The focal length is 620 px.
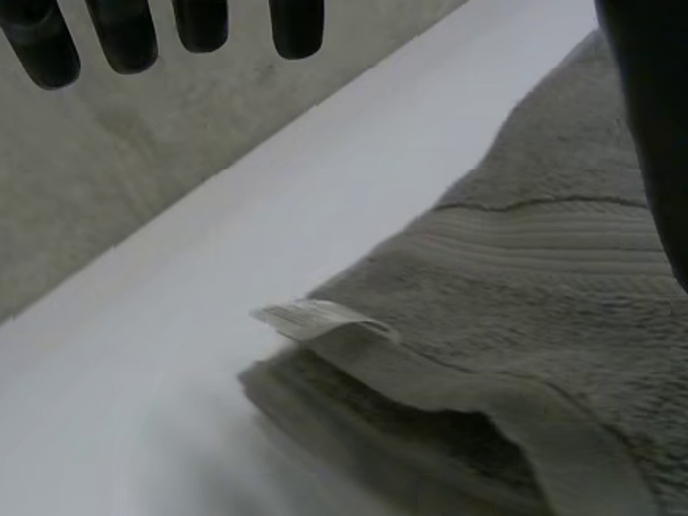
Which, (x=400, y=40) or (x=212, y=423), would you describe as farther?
(x=400, y=40)

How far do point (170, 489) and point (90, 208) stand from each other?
442mm

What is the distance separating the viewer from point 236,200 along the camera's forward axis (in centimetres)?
58.2

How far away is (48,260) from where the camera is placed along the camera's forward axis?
0.617 meters

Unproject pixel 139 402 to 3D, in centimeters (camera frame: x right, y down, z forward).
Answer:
(-11.2, 7.9, 33.6)

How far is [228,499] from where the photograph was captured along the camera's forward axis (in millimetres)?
243

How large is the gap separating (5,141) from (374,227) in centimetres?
40.1

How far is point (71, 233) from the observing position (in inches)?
24.65

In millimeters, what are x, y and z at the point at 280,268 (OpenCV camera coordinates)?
(-41, 7, 405)

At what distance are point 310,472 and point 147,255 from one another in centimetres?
37.6

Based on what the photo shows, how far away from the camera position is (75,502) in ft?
0.933

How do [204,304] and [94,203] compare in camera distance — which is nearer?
[204,304]

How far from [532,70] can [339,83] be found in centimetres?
32.1

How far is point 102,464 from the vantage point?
30.1cm

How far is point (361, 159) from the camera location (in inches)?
20.33

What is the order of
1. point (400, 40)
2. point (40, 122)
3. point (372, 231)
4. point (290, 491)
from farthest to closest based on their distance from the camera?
point (400, 40), point (40, 122), point (372, 231), point (290, 491)

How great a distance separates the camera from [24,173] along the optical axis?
1.942 ft

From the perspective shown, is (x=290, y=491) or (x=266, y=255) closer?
(x=290, y=491)

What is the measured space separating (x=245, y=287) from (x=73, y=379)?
5.13 inches

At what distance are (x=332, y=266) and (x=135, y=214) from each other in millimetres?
366

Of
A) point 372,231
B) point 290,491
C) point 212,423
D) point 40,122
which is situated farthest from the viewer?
point 40,122

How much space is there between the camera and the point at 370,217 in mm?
408

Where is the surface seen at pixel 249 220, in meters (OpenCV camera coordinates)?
(-0.079, -0.031, 0.514)
